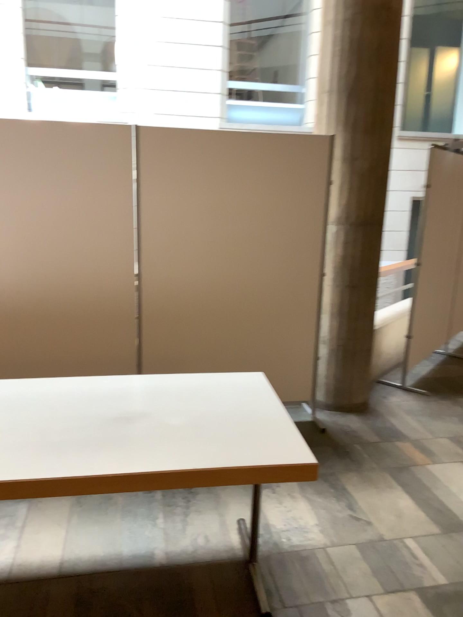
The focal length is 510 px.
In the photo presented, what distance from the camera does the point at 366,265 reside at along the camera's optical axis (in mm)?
3590

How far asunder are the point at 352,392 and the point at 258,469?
2.31 metres

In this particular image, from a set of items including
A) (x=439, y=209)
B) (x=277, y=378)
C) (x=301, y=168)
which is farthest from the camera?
(x=439, y=209)

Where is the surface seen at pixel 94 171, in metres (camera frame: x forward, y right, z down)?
(3.03, -0.81, -0.77)

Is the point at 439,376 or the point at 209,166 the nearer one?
the point at 209,166

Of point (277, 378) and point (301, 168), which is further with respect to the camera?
point (277, 378)

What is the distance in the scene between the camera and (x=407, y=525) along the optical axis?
2.49m

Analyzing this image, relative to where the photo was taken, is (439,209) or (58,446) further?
(439,209)

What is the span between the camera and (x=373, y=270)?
3625mm

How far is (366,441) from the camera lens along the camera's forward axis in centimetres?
332

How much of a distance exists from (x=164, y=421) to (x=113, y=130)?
1862 millimetres

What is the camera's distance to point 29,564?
7.12ft

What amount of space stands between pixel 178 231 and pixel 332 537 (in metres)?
1.92

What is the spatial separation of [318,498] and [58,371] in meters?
1.77

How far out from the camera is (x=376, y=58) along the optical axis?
3287 millimetres

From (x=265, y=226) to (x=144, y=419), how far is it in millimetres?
1758

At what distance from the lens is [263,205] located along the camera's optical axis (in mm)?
3270

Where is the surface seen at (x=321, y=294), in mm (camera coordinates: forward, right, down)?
(3566, 627, -53)

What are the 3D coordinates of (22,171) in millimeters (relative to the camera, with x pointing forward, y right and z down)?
(2959, -1204, -754)

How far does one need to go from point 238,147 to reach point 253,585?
2.37 meters

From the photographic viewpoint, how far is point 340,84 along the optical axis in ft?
11.0

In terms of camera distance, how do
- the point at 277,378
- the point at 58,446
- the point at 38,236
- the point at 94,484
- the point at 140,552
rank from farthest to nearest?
the point at 277,378 > the point at 38,236 > the point at 140,552 > the point at 58,446 > the point at 94,484

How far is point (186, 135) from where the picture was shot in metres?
3.08
